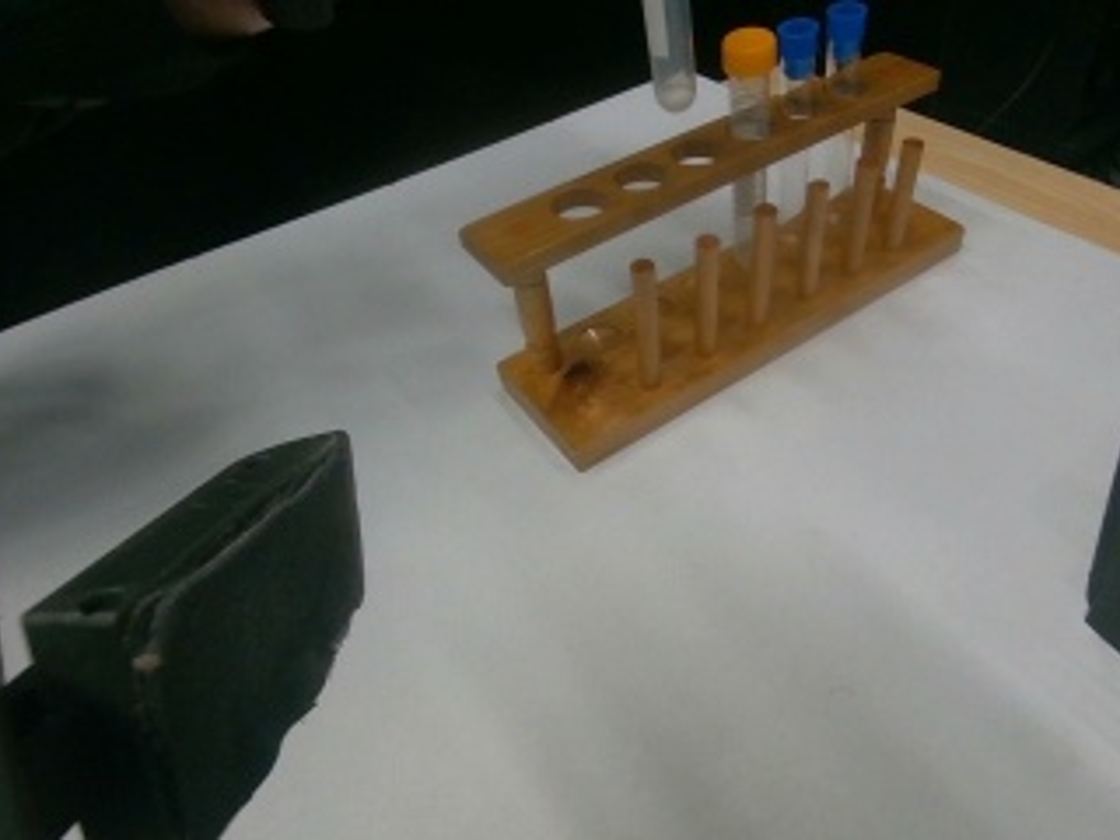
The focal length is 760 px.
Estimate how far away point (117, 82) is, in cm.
24.8
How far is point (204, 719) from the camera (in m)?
0.06
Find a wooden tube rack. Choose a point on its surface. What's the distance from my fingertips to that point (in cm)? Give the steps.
Where the fingertips would meet: at (706, 463), depth ≈ 11.2 cm
Wooden tube rack: at (603, 376), depth ≈ 32.8 cm
Ahead = object depth - fingertip depth = 32.8 - 11.2 = 21.6 cm
Right of the fingertips ≈ -2.7 cm
Down from the fingertips ≈ -2.5 cm
Straight-line distance = √(ahead² + right² + down²) = √(21.6² + (-2.7)² + (-2.5)²) = 21.9 cm
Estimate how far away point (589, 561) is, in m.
0.28
